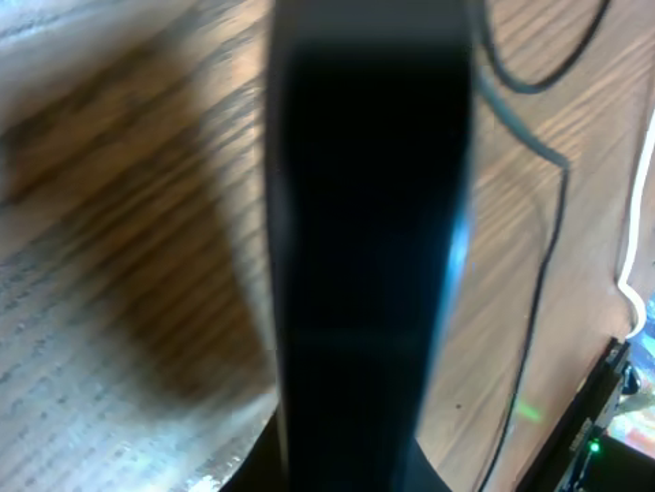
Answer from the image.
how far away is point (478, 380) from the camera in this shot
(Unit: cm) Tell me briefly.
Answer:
Estimated at 30 cm.
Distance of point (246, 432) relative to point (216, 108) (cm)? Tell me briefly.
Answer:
Around 12 cm.
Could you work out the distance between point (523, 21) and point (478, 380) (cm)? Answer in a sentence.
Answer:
It comes to 22 cm.
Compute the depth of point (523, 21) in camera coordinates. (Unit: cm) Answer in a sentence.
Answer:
The camera is 22 cm from point (523, 21).
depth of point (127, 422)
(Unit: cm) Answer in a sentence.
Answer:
It's about 13 cm away.
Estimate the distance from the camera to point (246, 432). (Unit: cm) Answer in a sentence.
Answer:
I'd estimate 17 cm.
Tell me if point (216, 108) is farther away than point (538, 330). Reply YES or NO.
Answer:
NO
